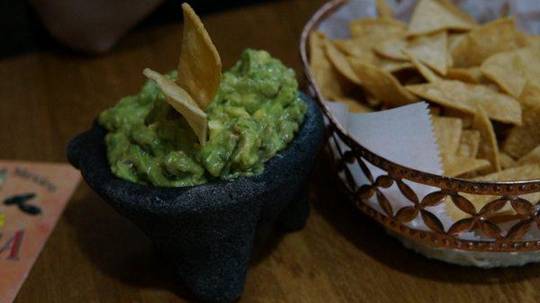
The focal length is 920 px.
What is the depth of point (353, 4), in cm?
64.3
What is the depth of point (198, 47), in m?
0.449
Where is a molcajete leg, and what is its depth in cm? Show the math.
Position in the image: (295, 212)
Edge pixels: (285, 230), (306, 187)
Size in the image = sqrt((306 - 285)^2 + (230 - 187)^2) = 48 px
True size: about 2.8 cm
Distance = focal length * true size / size in the image = 920 * 2.8 / 48 = 53.7 cm
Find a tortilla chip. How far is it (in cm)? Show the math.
Position in the image: (470, 99)
Edge pixels: (405, 86), (520, 111)
Size in the image = sqrt((520 - 405)^2 + (111 - 86)^2) = 118 px
True size: about 6.9 cm
Distance = focal length * true size / size in the image = 920 * 6.9 / 118 = 53.8 cm
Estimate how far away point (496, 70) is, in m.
0.556
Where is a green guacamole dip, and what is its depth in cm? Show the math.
Position in the image: (232, 127)
Edge pixels: (108, 157), (301, 100)
Size in the image = sqrt((301 - 108)^2 + (157 - 100)^2) = 201 px
True size: about 10.2 cm
Distance = focal length * true size / size in the image = 920 * 10.2 / 201 = 46.7 cm
